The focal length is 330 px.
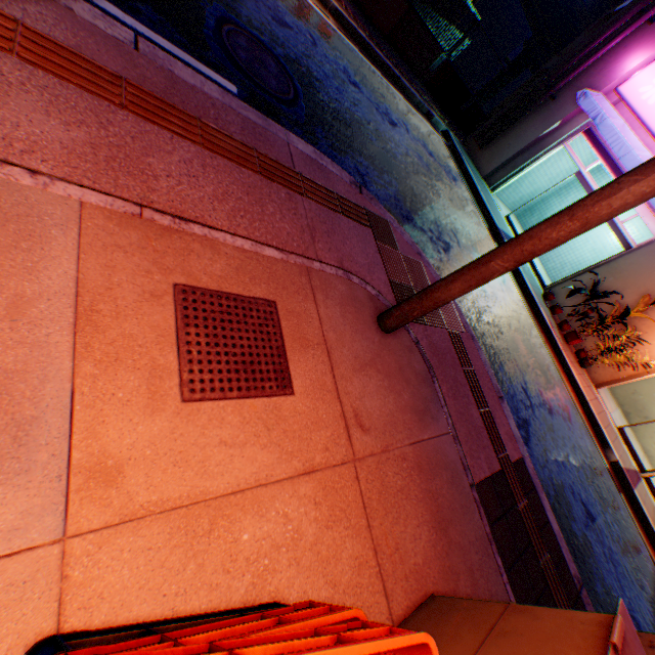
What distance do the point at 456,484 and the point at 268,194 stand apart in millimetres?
2924

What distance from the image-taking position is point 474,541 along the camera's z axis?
2635 millimetres

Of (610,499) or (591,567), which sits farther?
(610,499)

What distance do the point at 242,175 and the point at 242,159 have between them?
199mm

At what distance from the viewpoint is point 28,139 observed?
1.58m

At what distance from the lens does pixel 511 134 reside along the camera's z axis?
1159 cm

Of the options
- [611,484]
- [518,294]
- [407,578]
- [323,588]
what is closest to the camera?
[323,588]

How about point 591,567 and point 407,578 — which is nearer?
point 407,578

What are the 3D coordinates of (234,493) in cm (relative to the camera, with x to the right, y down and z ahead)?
(-44, 78, 154)

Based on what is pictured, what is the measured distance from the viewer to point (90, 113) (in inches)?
74.2

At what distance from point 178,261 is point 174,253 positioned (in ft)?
0.18

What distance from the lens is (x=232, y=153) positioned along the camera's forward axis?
8.59ft

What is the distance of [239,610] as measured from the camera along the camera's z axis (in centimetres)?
134

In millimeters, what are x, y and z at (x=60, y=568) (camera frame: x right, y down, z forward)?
(-876, 792, 1076)

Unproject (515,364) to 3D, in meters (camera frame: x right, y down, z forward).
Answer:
(3.48, 0.69, 6.07)

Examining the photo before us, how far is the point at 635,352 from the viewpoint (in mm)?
8977

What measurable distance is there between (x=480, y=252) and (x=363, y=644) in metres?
8.46

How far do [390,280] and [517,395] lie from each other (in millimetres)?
3509

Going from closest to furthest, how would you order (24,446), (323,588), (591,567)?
(24,446), (323,588), (591,567)

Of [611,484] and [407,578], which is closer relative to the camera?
[407,578]

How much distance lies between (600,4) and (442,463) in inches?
1313

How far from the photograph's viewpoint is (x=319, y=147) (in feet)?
14.1

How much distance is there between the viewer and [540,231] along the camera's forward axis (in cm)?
214
